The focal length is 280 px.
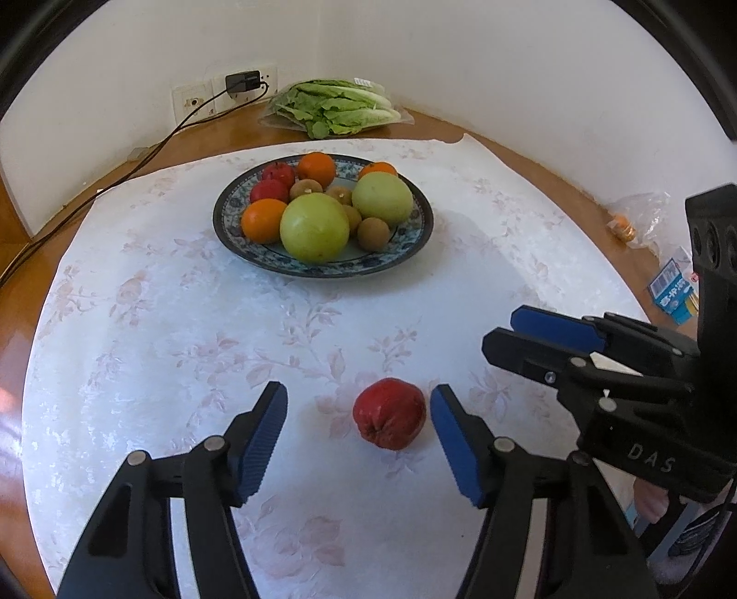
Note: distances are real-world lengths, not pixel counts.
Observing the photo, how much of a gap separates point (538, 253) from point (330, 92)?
36.2 centimetres

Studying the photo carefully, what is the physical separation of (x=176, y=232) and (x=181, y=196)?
0.07 meters

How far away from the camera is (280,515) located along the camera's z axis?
102mm

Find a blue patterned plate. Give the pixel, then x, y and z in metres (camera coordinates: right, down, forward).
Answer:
(409, 249), at (0.036, -0.045, 0.191)

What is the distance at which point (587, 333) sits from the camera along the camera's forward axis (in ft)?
0.38

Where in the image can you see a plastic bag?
(637, 221)

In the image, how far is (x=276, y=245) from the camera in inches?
7.49

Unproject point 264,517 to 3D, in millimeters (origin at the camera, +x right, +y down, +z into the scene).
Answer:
(-43, 93, 100)

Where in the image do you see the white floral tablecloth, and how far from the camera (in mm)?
(184, 332), 150 mm

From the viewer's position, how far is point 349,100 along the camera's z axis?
13.42 inches

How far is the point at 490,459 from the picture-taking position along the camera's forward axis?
0.228ft

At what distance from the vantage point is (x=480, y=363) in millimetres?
163

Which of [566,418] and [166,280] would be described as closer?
[566,418]

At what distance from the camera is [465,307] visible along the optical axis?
0.19 metres

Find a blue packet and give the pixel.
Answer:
(672, 295)

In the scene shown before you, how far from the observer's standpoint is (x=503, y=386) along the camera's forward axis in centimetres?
15.5

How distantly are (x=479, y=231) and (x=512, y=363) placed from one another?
17.2 cm

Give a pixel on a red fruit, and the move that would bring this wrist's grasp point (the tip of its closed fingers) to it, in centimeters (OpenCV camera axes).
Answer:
(389, 419), offset (1.3, 0.9, -1.9)

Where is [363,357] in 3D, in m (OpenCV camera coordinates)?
(0.003, 0.024, 0.157)

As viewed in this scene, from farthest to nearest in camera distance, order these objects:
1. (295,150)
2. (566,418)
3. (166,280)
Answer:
(295,150)
(166,280)
(566,418)

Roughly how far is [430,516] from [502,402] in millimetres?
80

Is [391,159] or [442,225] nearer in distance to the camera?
[442,225]
